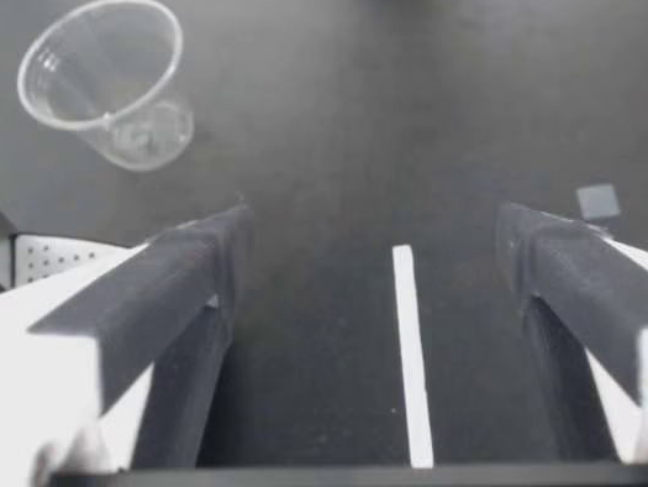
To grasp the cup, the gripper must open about 82 mm.
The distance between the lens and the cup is 474 mm.
